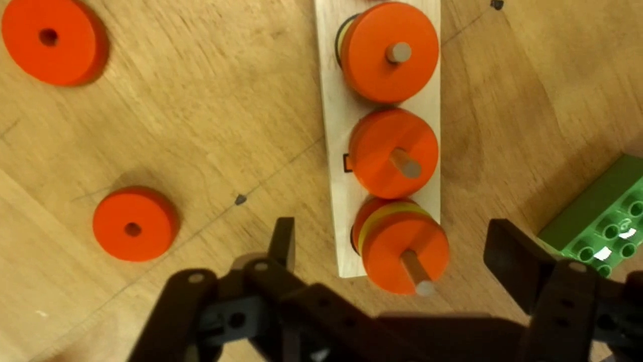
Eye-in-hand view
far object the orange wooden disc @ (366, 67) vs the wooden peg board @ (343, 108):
wooden peg board
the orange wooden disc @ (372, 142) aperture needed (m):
0.036
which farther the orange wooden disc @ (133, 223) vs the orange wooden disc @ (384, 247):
orange wooden disc @ (133, 223)
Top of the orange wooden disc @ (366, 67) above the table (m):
0.034
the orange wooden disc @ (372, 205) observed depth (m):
0.172
